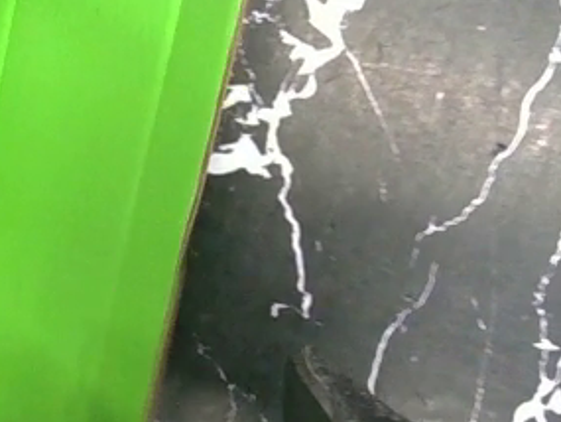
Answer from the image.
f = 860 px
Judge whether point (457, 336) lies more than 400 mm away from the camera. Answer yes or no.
no
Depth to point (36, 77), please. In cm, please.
I'd say 18.4 cm.
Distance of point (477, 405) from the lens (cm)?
24.1 cm from the camera.
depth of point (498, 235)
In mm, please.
The camera is 238 mm from point (498, 235).
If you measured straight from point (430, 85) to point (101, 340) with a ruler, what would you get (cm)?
12.4 cm or so.
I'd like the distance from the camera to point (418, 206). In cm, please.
I'd estimate 23.8 cm.
